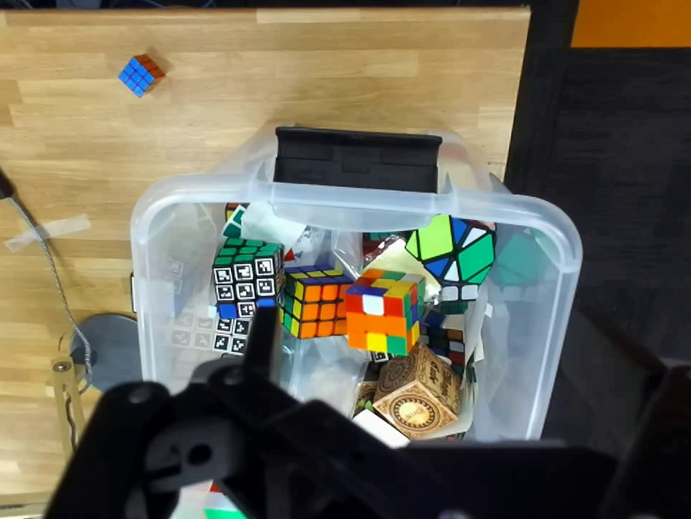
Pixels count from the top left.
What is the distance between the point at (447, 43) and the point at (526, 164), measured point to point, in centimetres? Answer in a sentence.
The vector from the point at (447, 43) to the point at (526, 164) has a length of 90.5 centimeters.
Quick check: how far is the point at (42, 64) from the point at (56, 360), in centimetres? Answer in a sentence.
The vector from the point at (42, 64) to the point at (56, 360) has a length of 37.0 centimeters.
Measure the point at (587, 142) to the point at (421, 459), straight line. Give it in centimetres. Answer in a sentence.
The distance of the point at (587, 142) from the point at (421, 459) is about 142.5 centimeters.
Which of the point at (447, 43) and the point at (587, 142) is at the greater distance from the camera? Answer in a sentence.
Of the point at (447, 43) and the point at (587, 142), the one sitting further away is the point at (587, 142).
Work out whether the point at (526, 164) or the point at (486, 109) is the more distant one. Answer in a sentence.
From the camera's viewpoint, the farther of the point at (526, 164) and the point at (486, 109) is the point at (526, 164).
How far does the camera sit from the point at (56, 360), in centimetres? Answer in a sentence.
The distance from the camera to the point at (56, 360) is 68.6 centimeters.
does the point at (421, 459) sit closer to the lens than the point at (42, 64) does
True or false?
true
